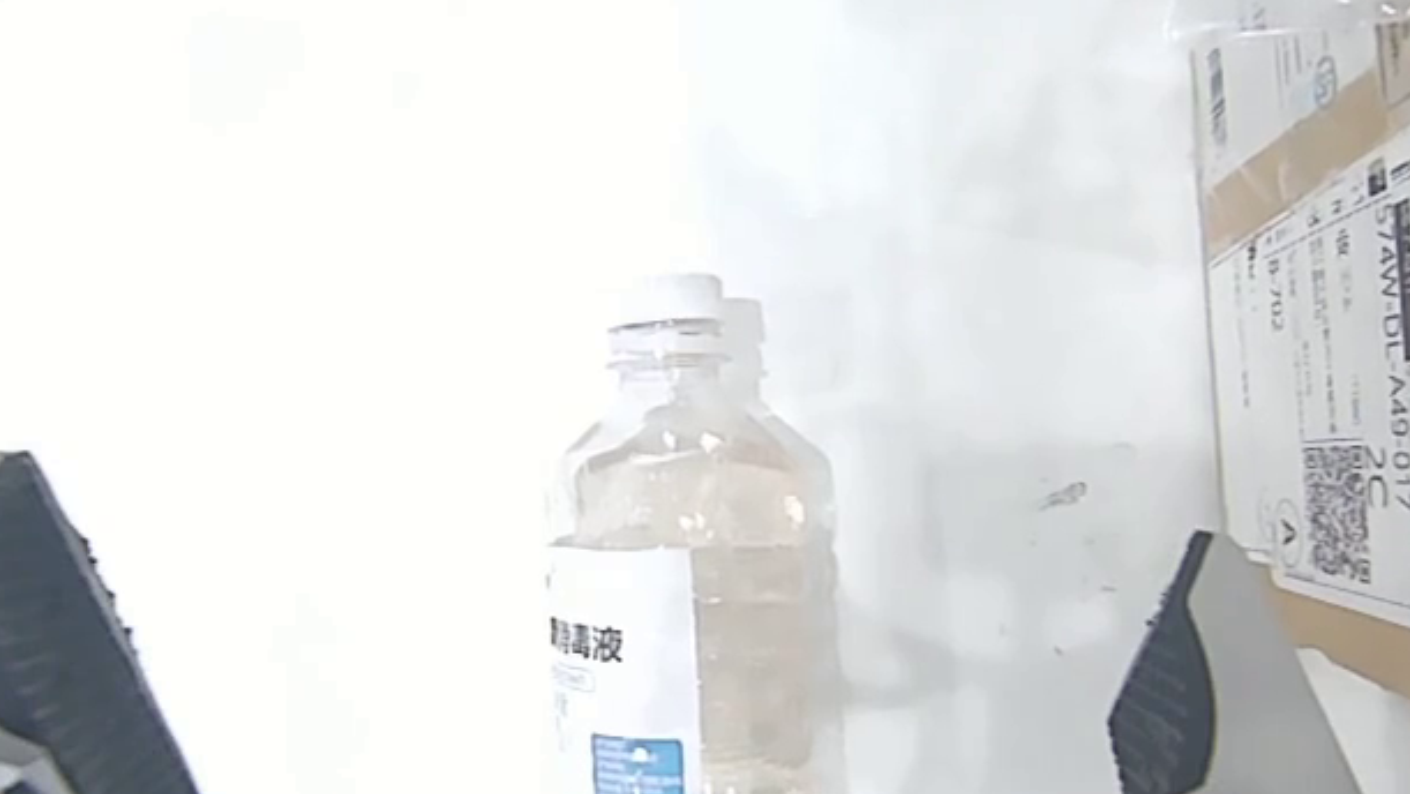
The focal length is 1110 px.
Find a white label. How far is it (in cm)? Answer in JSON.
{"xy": [1371, 328], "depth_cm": 19.4}
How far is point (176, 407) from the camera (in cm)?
34.3
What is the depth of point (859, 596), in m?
0.31
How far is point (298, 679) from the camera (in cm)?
34.1
